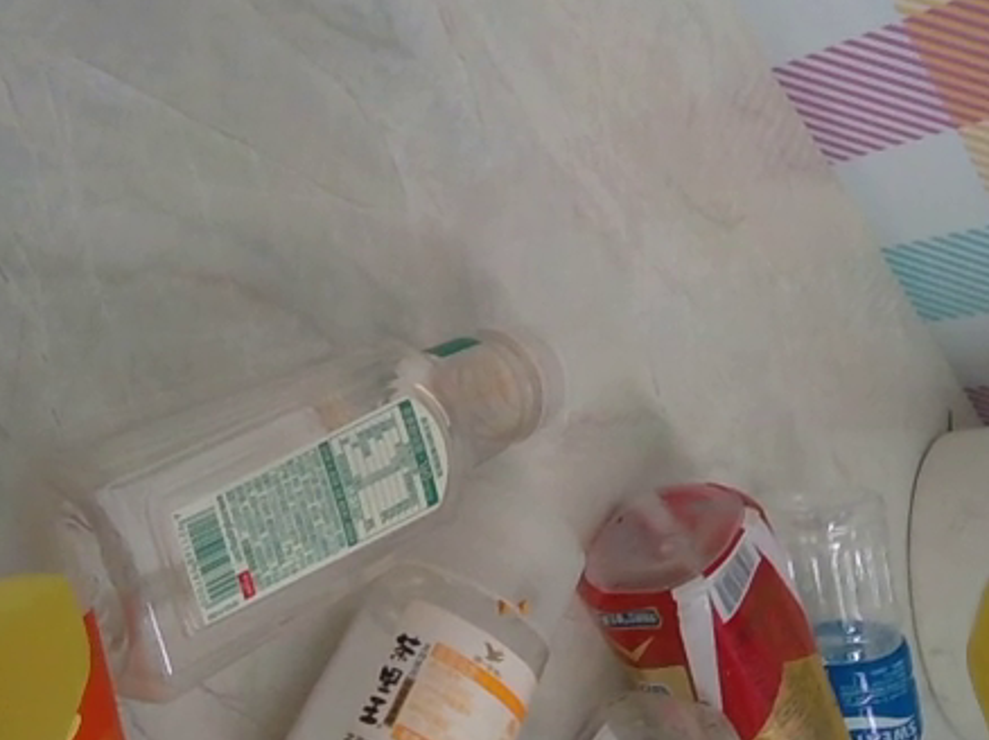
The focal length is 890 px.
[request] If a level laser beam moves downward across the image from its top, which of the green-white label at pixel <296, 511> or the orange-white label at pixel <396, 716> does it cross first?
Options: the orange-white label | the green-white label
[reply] the green-white label
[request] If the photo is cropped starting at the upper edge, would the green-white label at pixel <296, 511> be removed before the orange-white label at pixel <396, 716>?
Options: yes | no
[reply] yes
